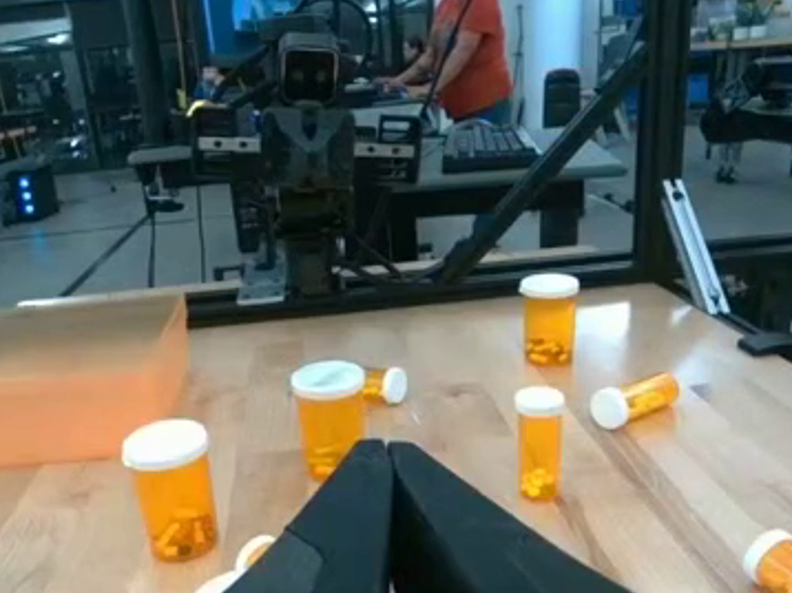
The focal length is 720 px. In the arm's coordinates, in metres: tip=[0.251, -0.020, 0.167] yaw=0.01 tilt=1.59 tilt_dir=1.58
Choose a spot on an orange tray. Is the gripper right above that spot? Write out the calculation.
Orange tray: at (16, 388)
Spot straight below the gripper: below the image
Offset right in the image: about -0.232 m
Offset up in the image: about 0.346 m
Image right, in the arm's axes = (cos(yaw), sin(yaw)) = (cos(0.01), sin(0.01)) = (1.000, 0.010)
Image up, in the arm's axes = (-sin(yaw), cos(yaw)) = (-0.010, 1.000)
Move = offset right * image right + offset up * image up = -0.232 * (1.000, 0.010) + 0.346 * (-0.010, 1.000) = (-0.235, 0.344) m
New position = tip + move = (0.251, -0.020) + (-0.235, 0.344) = (0.016, 0.324) m
Length of the move = sqrt((-0.235)^2 + 0.344^2) = 0.417 m
Lined up (within 0.02 m)? 0.417 >= 0.02, so no
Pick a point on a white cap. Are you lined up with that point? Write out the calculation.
White cap: at (169, 443)
Spot straight below the gripper: below the image
Offset right in the image: about -0.105 m
Offset up in the image: about 0.241 m
Image right, in the arm's axes = (cos(yaw), sin(yaw)) = (cos(0.01), sin(0.01)) = (1.000, 0.010)
Image up, in the arm's axes = (-sin(yaw), cos(yaw)) = (-0.010, 1.000)
Move = offset right * image right + offset up * image up = -0.105 * (1.000, 0.010) + 0.241 * (-0.010, 1.000) = (-0.107, 0.240) m
New position = tip + move = (0.251, -0.020) + (-0.107, 0.240) = (0.144, 0.220) m
Length of the move = sqrt((-0.107)^2 + 0.240^2) = 0.263 m
Lined up (within 0.02 m)? 0.263 >= 0.02, so no
